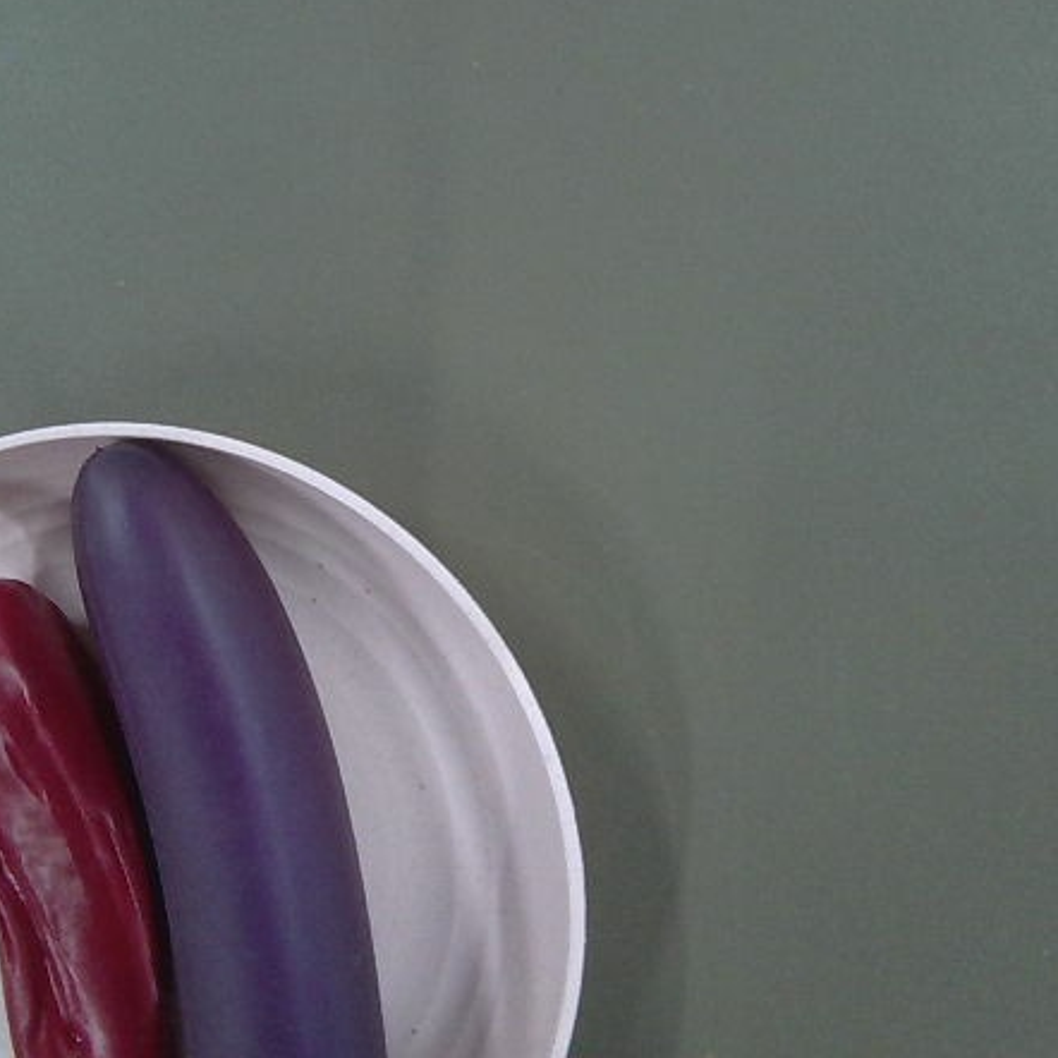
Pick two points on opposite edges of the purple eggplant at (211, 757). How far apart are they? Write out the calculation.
True size: about 3.8 cm
Endpoints: (136, 774), (327, 732)
Apparent size = sqrt((327 - 136)^2 + (774 - 732)^2) = 196 px
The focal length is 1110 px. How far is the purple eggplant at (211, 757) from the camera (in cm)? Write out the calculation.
Distance from the camera = focal length * true size / apparent size = 1110 * 3.8 / 196 = 21.5 cm
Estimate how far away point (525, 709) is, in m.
0.221
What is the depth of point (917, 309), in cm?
24.4
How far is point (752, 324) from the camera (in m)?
0.249
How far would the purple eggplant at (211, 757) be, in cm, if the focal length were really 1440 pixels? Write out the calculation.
Distance from the camera = focal length * true size / apparent size = 1440 * 3.8 / 196 = 27.9 cm
